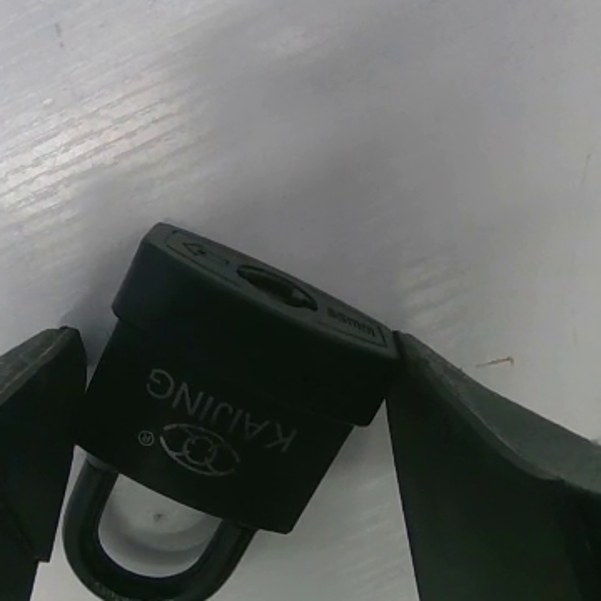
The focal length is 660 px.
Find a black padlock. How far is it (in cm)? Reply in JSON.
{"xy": [234, 381], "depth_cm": 12.3}
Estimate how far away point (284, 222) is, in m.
0.14
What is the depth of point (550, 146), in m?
0.14
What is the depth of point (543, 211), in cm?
14.5
